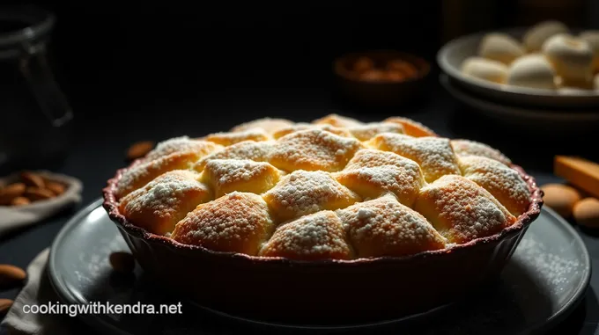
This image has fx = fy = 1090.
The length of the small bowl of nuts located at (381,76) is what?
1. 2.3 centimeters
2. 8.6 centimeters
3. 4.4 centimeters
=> 2
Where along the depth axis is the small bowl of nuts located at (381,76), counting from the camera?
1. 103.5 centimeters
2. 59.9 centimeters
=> 1
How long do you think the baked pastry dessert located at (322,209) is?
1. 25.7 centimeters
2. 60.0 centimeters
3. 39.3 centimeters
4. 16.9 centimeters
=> 1
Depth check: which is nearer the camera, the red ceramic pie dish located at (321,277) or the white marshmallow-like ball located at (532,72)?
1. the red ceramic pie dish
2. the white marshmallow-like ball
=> 1
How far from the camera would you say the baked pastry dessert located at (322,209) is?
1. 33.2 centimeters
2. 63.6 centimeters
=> 2
